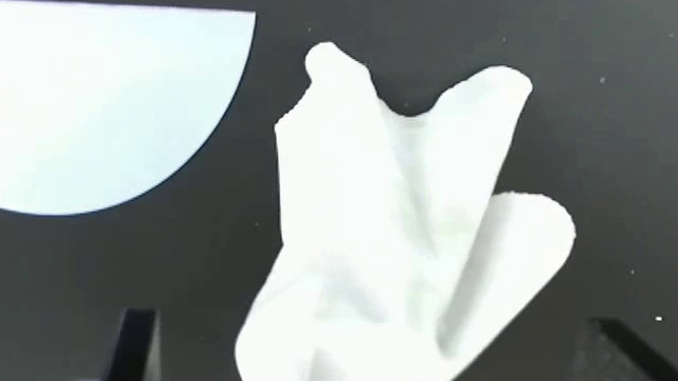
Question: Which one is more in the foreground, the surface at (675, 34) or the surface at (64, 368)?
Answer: The surface at (675, 34).

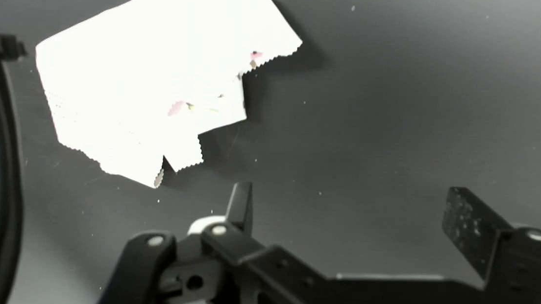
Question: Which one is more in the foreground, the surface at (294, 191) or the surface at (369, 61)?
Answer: The surface at (369, 61).

